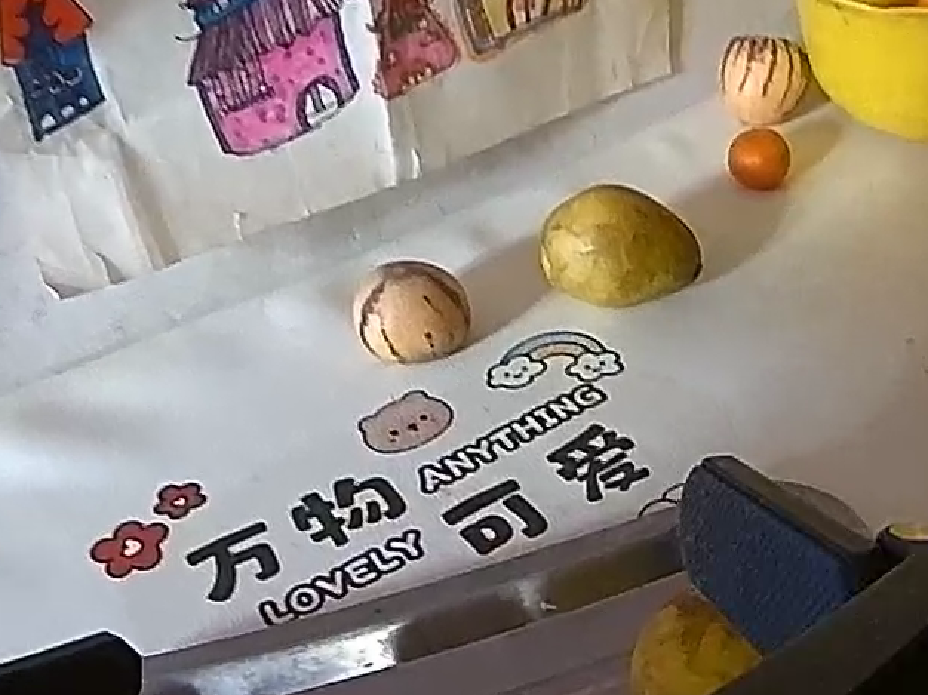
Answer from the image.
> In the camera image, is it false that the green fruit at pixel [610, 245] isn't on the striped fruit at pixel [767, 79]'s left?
yes
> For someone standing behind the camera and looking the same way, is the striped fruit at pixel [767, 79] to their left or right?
right
